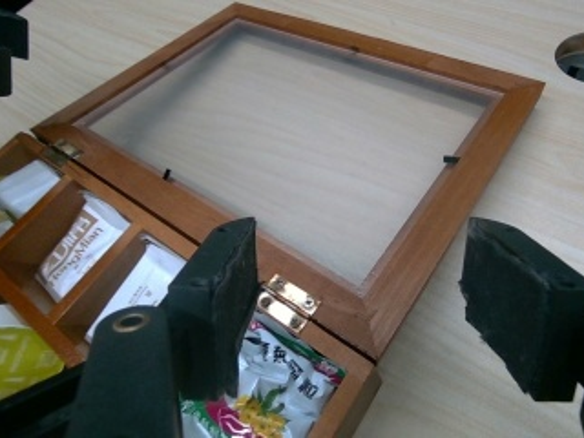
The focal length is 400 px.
Is the surface at (x=172, y=95) located more distant from the camera compared to the surface at (x=433, y=230)? Yes or no?
yes
how far away is the surface at (x=250, y=375) from the camera in this shot
(in centimetres)
15.4 cm
So which is further, the surface at (x=464, y=325) or the surface at (x=314, y=385)?
the surface at (x=464, y=325)
Please verify whether the lens is less than 40 cm from the surface at (x=338, y=52). Yes or no?
yes
What's the camera depth reading for the surface at (x=234, y=39) (centimetres)?
34.1 cm
Next, the distance between the surface at (x=314, y=385) and the surface at (x=464, y=325). (in centimetres)
8.4 cm
